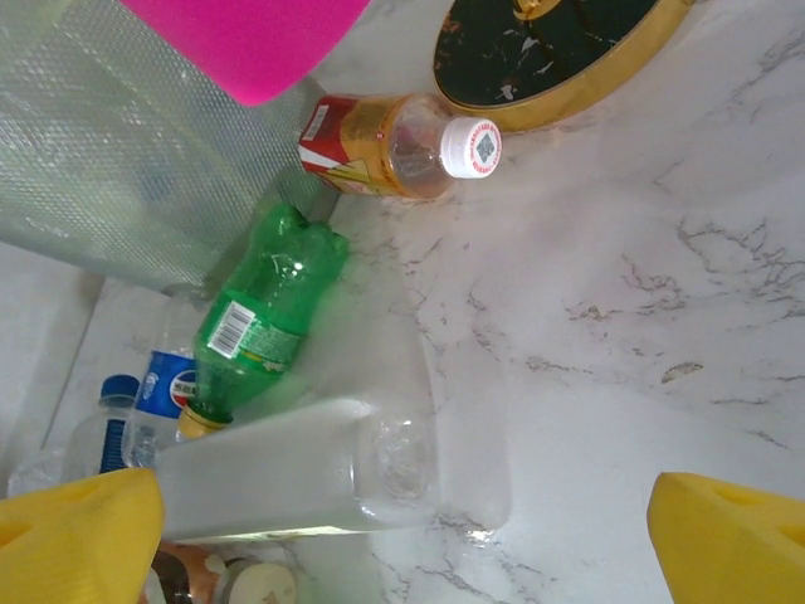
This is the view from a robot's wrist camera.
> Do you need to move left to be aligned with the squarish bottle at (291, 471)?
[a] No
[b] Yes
b
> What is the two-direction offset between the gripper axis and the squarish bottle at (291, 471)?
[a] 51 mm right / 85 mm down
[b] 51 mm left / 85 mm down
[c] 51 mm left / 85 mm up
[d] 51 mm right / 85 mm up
b
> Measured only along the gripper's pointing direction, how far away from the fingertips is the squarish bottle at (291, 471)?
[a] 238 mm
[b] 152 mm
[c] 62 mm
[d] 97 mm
d
